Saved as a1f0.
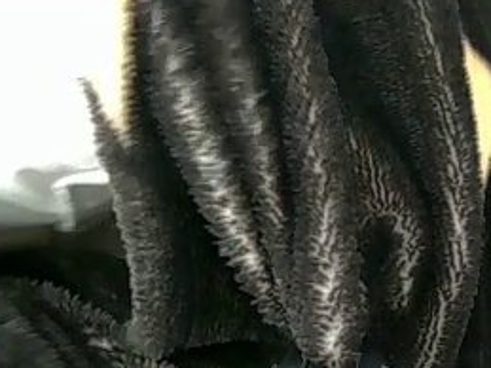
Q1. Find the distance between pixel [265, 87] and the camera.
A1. 5 inches

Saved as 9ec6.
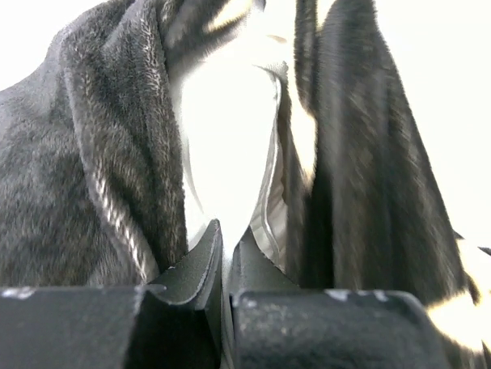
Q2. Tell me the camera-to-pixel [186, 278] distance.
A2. 3 inches

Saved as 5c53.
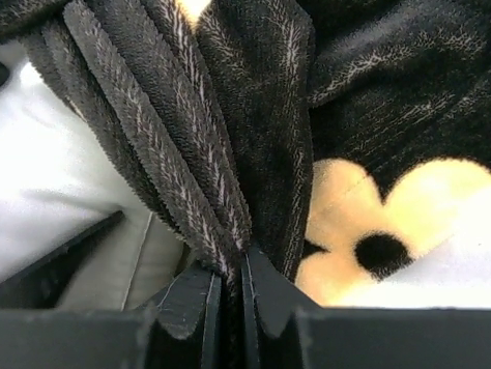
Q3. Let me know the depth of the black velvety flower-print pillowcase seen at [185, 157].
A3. 5 inches

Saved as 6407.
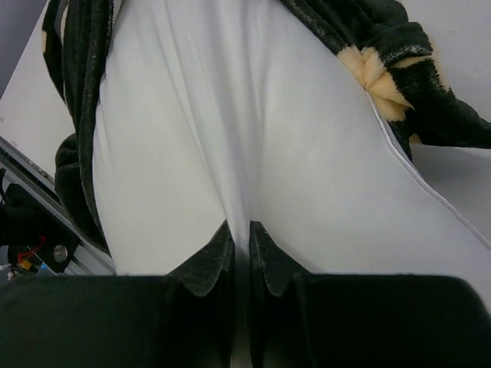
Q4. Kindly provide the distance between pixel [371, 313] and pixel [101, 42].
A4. 11 inches

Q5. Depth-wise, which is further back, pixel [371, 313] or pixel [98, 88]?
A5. pixel [98, 88]

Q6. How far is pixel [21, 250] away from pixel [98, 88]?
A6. 17 inches

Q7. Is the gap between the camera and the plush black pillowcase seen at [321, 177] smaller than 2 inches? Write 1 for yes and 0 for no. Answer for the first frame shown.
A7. 0

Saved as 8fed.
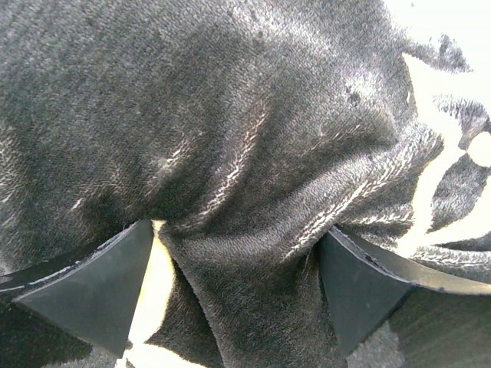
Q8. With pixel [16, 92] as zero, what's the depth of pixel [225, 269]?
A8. 1 inch

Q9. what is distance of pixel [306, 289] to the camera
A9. 5 inches

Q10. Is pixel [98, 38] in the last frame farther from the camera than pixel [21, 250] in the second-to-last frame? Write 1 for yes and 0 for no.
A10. 0

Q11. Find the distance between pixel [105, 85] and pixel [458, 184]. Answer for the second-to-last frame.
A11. 14 inches

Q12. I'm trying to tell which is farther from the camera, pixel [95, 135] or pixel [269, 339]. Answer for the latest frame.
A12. pixel [269, 339]

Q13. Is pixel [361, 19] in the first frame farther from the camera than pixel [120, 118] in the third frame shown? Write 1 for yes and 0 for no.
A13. 1

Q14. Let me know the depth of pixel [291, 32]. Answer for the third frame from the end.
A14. 6 inches

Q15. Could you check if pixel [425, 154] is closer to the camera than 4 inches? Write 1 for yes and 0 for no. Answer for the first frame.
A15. 0

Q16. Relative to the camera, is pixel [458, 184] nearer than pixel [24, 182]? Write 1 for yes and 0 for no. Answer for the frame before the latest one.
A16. 1

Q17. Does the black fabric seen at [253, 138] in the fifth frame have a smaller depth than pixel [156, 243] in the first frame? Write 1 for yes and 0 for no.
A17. 1

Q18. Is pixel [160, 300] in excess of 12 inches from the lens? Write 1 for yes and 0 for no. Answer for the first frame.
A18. 0

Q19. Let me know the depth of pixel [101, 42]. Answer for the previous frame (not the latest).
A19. 9 inches

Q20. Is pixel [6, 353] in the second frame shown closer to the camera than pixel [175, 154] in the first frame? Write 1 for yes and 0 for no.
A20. 1

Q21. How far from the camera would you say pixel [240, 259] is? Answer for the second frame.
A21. 4 inches

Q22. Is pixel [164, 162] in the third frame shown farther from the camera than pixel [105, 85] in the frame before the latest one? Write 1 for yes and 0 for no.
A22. 0

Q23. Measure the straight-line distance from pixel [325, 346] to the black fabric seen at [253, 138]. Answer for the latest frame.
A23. 4 inches

